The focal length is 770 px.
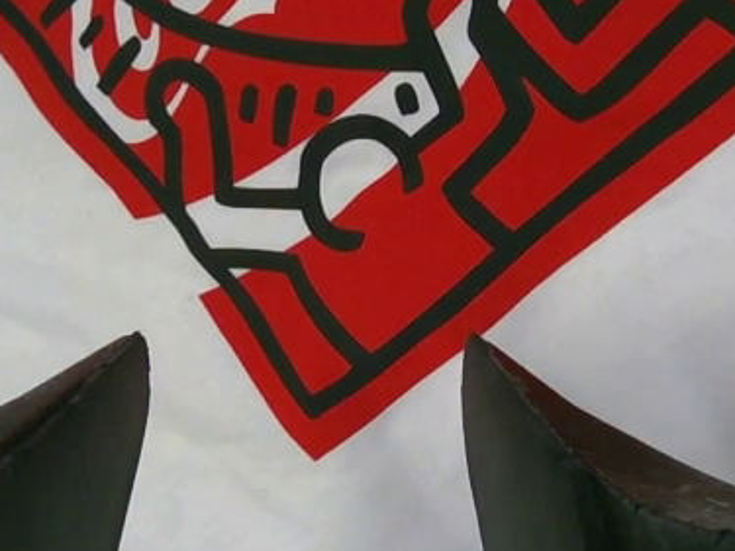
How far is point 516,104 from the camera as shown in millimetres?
224

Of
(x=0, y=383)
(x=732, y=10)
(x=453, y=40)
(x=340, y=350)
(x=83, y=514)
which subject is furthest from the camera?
(x=0, y=383)

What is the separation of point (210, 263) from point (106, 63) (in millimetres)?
78

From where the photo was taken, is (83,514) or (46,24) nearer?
(83,514)

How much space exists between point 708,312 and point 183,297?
165mm

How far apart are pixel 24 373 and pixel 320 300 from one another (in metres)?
0.126

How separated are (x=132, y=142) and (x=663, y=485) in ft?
0.728

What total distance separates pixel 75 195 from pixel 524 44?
0.161m

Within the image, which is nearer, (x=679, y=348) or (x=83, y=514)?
(x=83, y=514)

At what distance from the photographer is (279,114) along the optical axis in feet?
0.803

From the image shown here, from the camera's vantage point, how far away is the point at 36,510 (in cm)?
9.4

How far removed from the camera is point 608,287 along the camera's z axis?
0.225m

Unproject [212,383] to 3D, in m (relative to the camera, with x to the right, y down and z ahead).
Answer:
(-0.054, 0.037, 0.267)

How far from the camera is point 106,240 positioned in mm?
269

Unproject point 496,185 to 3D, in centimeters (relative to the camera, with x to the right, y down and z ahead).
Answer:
(3.8, -2.7, 22.9)

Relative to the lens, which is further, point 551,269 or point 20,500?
point 551,269

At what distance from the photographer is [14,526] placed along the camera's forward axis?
0.286 feet

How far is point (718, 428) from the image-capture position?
0.732 feet

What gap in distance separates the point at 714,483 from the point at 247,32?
202 millimetres

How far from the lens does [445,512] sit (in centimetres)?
25.1

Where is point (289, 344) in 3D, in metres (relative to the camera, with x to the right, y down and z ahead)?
(-0.026, 0.023, 0.256)

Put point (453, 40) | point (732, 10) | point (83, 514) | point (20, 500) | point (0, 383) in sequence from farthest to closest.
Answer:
point (0, 383), point (453, 40), point (732, 10), point (83, 514), point (20, 500)

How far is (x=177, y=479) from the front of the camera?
277 mm
